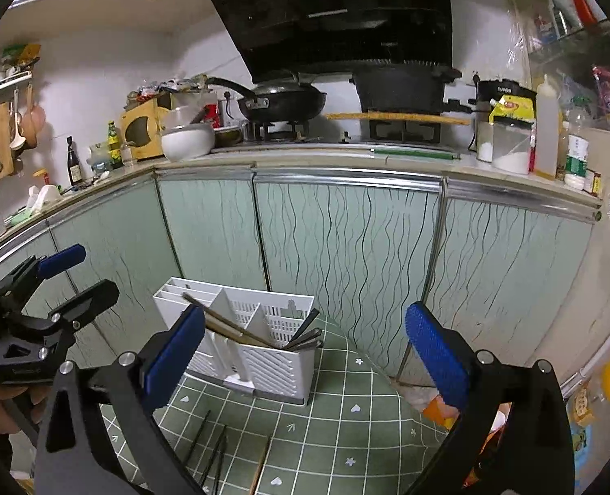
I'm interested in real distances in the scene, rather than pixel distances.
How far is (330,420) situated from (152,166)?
929 millimetres

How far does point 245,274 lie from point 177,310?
18.16 inches

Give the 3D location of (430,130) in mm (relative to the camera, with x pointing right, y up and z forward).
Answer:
(395, 364, 652)

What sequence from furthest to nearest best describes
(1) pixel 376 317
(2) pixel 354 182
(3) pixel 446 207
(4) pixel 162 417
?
(1) pixel 376 317 > (2) pixel 354 182 > (3) pixel 446 207 > (4) pixel 162 417

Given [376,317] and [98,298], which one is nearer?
[98,298]

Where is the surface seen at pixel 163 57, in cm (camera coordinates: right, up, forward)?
(-90.2, 120.6, 104.8)

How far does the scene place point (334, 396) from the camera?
369 mm

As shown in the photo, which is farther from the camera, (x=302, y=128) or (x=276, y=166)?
(x=302, y=128)

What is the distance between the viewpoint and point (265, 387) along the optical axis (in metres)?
0.338

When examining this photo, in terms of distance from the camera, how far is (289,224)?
63.0 centimetres

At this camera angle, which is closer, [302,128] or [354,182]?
[354,182]

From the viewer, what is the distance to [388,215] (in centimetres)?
51.2

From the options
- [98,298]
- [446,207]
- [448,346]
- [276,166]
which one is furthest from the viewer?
[276,166]

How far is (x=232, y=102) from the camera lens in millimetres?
1139

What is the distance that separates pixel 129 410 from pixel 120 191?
86.6cm

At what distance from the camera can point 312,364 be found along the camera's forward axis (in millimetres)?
374

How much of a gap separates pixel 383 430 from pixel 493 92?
2.945ft

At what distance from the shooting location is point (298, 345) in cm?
25.9

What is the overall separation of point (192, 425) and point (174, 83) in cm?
121.5

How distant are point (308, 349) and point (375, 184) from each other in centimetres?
37.3

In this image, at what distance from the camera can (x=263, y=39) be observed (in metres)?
0.769

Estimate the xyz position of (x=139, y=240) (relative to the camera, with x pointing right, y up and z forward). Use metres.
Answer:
(-0.600, 0.019, 0.765)

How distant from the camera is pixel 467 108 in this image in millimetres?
503
